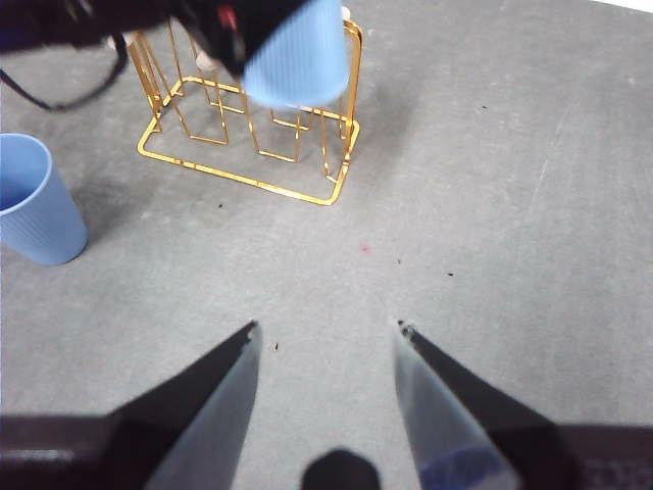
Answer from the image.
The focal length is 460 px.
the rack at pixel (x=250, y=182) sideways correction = 9.0 centimeters to the left.
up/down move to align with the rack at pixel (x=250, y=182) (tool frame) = 4.5 centimeters down.
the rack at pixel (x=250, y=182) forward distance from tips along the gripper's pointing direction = 37.0 centimeters.
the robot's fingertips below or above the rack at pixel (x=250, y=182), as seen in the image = Below.
